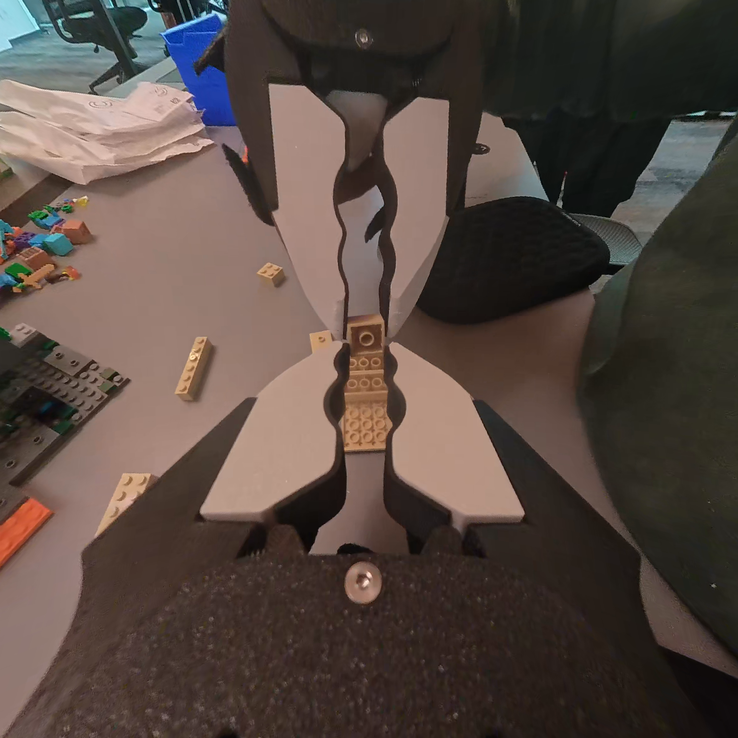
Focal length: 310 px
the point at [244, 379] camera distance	8.6 inches.
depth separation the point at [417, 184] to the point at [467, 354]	4.1 inches.
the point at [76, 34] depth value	88.6 inches.
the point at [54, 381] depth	8.5 inches.
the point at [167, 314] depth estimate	10.1 inches.
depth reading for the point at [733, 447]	5.2 inches.
